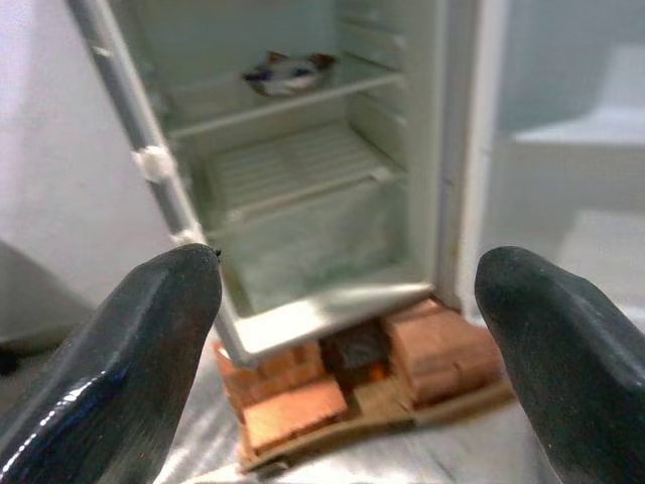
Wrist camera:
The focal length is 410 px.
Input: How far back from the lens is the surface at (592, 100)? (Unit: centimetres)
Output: 50.1
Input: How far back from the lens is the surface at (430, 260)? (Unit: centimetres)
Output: 81.3
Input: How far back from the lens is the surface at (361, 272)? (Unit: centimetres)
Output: 89.8
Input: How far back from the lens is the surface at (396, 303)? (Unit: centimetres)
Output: 85.2
